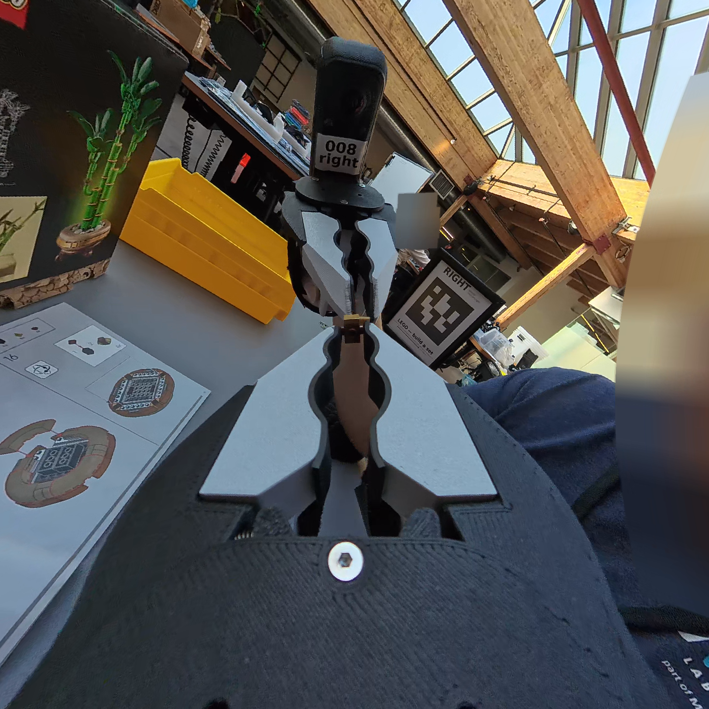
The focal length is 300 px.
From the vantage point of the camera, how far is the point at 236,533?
5.9 cm

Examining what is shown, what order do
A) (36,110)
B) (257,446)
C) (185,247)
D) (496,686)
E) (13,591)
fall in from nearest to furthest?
(496,686), (257,446), (13,591), (36,110), (185,247)

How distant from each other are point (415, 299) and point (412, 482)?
36.22 inches

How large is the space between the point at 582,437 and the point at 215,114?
1.853 meters

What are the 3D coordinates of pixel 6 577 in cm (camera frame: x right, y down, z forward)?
(-19.7, 12.6, 16.9)

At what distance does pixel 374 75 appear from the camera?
0.625 ft

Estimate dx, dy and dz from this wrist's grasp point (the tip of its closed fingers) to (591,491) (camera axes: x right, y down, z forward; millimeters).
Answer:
(229, 146, 134)

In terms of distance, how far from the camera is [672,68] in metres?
4.134

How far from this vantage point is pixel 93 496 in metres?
0.227

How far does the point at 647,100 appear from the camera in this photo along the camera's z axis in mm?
4521

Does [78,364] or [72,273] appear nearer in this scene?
[78,364]

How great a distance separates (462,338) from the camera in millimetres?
882

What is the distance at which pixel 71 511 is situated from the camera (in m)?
0.213

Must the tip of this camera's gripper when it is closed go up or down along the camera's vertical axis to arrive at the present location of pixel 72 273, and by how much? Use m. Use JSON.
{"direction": "up", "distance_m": 0.074}

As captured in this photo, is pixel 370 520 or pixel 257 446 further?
pixel 370 520

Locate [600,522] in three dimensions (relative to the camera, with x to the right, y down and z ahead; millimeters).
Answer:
(228, 156, 275)

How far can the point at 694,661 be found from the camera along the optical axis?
198mm

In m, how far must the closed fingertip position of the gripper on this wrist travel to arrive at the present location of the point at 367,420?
0.287

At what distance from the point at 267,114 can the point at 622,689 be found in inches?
85.85

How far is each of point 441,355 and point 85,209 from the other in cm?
83.8

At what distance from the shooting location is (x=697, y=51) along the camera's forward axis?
12.546 feet

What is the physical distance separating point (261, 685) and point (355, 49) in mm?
279

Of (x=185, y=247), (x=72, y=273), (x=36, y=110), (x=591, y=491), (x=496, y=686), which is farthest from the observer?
(x=185, y=247)

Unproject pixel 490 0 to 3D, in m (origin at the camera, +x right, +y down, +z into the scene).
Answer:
(1.428, -3.717, 3.121)

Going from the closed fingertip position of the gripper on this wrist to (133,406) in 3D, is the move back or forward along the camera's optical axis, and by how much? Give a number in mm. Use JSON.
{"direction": "forward", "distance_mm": 143}

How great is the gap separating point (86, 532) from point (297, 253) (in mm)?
252

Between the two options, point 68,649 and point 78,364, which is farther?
point 78,364
